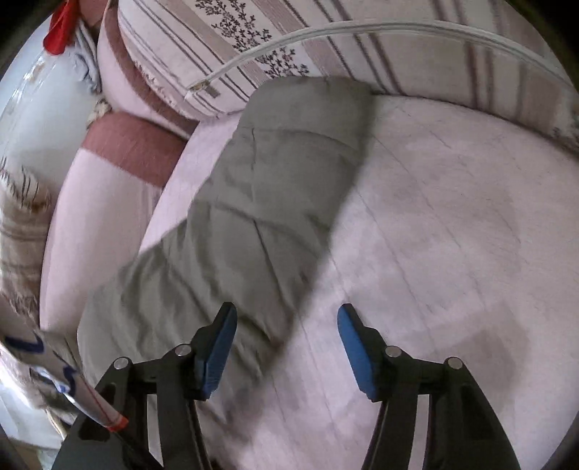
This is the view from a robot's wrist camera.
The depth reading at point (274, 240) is 14.4 cm.
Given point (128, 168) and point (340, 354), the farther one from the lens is point (128, 168).
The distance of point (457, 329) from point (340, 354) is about 6.4 cm.
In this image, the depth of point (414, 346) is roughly 8.3 cm.
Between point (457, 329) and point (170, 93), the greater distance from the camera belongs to point (170, 93).
